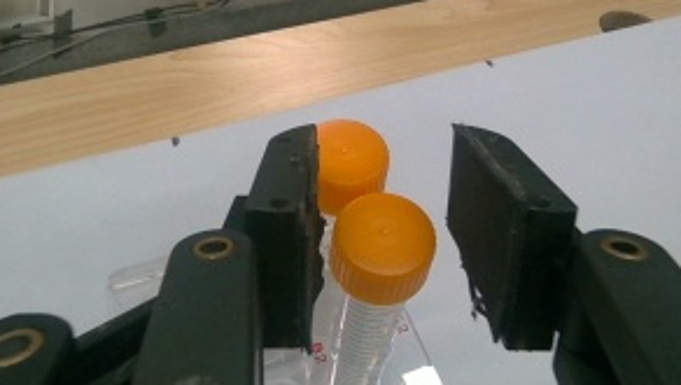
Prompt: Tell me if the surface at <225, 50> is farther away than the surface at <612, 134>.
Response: yes

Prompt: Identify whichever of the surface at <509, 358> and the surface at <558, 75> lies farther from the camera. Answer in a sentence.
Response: Comparing the surface at <509, 358> with the surface at <558, 75>, the object at greater depth is the surface at <558, 75>.

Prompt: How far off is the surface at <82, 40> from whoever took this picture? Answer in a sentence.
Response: The range from the camera to the surface at <82, 40> is 1373 mm.

